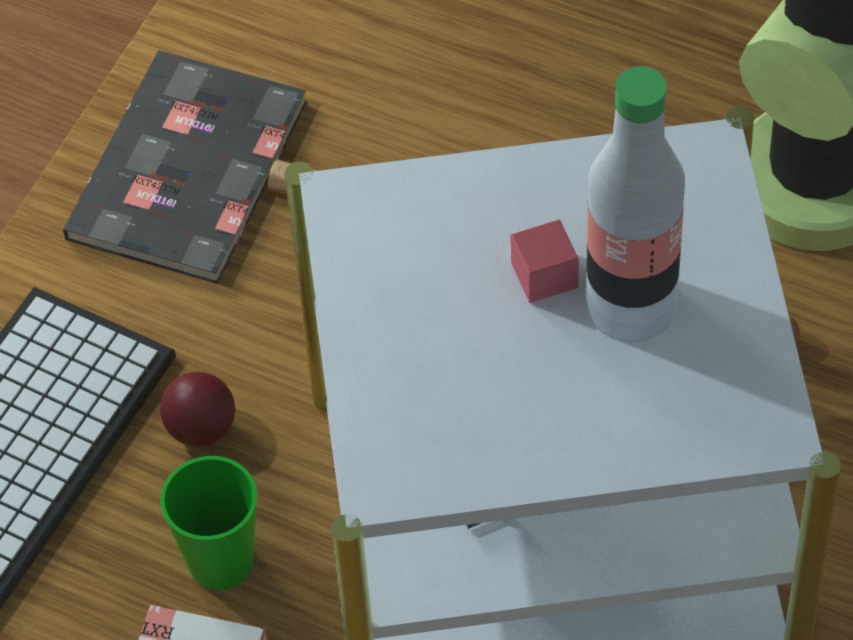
**How far does the camera sit from the bottle at pixel column 634, row 216?**
~1.77 m

**Estimate the camera's range to the ball at pixel column 197, row 409.**
~2.15 m

**Does point column 785, row 188 or the cube at pixel column 545, row 260 sit farther from the camera?**
point column 785, row 188

